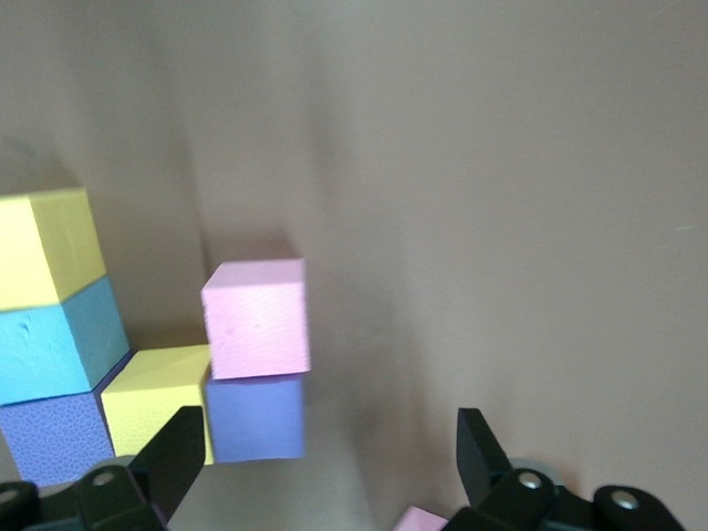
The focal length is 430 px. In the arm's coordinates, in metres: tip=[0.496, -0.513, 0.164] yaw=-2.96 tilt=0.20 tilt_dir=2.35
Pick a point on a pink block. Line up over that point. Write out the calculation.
Pink block: pixel (254, 299)
Going straight down, the gripper lands at: (318, 297)
Gap right in the picture: about -0.039 m
Gap up in the picture: about 0.022 m
Picture right, in the arm's axes = (cos(yaw), sin(yaw)) = (cos(-2.96), sin(-2.96)) = (-0.984, -0.181)
Picture up, in the arm's axes = (-sin(yaw), cos(yaw)) = (0.181, -0.984)
Move = gap right * picture right + gap up * picture up = -0.039 * (-0.984, -0.181) + 0.022 * (0.181, -0.984) = (0.042, -0.015) m
Goal = tip + move = (0.496, -0.513) + (0.042, -0.015) = (0.538, -0.528) m
Length of the move = sqrt(0.042^2 + (-0.015)^2) = 0.045 m
Lined up before the move (within 0.02 m)? 0.045 >= 0.02, so no
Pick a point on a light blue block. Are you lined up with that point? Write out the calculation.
Light blue block: pixel (58, 349)
Going straight down, the gripper lands at: (318, 297)
Gap right in the picture: about -0.159 m
Gap up in the picture: about -0.005 m
Picture right, in the arm's axes = (cos(yaw), sin(yaw)) = (cos(-2.96), sin(-2.96)) = (-0.984, -0.181)
Picture up, in the arm's axes = (-sin(yaw), cos(yaw)) = (0.181, -0.984)
Move = gap right * picture right + gap up * picture up = -0.159 * (-0.984, -0.181) + (-0.005) * (0.181, -0.984) = (0.156, 0.034) m
Goal = tip + move = (0.496, -0.513) + (0.156, 0.034) = (0.652, -0.479) m
Length of the move = sqrt(0.156^2 + 0.034^2) = 0.160 m
Lined up (within 0.02 m)? 0.160 >= 0.02, so no
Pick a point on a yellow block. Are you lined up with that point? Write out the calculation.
Yellow block: pixel (163, 381)
Going straight down, the gripper lands at: (318, 297)
Gap right in the picture: about -0.103 m
Gap up in the picture: about -0.034 m
Picture right, in the arm's axes = (cos(yaw), sin(yaw)) = (cos(-2.96), sin(-2.96)) = (-0.984, -0.181)
Picture up, in the arm's axes = (-sin(yaw), cos(yaw)) = (0.181, -0.984)
Move = gap right * picture right + gap up * picture up = -0.103 * (-0.984, -0.181) + (-0.034) * (0.181, -0.984) = (0.095, 0.052) m
Goal = tip + move = (0.496, -0.513) + (0.095, 0.052) = (0.591, -0.461) m
Length of the move = sqrt(0.095^2 + 0.052^2) = 0.108 m
Lined up (within 0.02 m)? 0.108 >= 0.02, so no
